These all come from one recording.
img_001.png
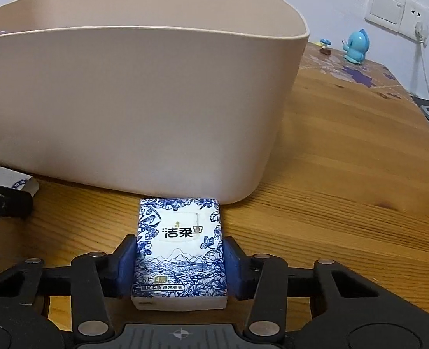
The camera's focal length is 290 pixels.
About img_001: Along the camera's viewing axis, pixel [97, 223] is 173 mm out.
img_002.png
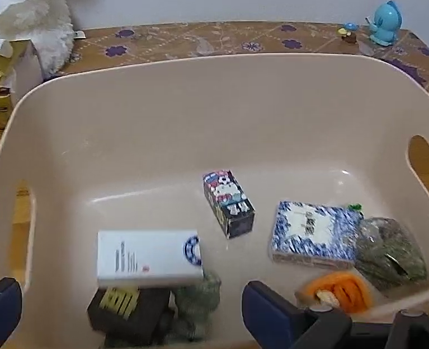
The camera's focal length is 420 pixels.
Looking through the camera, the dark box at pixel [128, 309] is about 218 mm away.
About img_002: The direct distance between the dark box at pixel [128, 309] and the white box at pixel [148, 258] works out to 31 mm.
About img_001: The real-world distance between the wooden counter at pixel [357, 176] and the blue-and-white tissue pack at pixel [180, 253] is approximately 186 mm.
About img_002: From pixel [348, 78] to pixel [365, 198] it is 106 mm.
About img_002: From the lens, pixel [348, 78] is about 326 mm away.
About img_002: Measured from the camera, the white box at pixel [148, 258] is 227 mm away.
